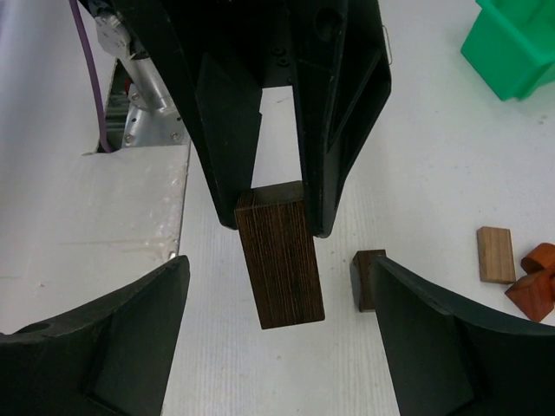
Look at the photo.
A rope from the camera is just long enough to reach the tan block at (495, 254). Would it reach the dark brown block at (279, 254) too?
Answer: yes
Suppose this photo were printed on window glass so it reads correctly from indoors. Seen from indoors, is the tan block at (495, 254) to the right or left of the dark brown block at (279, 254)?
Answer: right
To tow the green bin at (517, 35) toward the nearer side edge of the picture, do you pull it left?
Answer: no
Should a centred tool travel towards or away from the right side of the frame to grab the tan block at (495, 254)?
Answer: towards
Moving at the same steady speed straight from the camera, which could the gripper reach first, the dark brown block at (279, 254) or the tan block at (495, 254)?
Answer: the dark brown block
